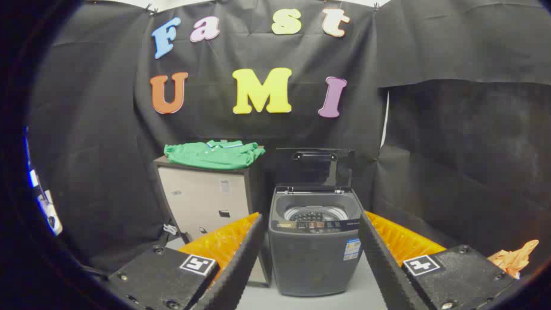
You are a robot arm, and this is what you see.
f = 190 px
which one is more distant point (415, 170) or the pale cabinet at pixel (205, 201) point (415, 170)
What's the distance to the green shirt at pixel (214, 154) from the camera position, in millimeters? 708 mm
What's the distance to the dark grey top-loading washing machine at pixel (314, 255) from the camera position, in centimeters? 61.4 cm
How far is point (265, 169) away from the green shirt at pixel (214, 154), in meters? 0.579 m
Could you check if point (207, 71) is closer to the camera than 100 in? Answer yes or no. yes
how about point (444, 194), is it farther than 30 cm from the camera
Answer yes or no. yes
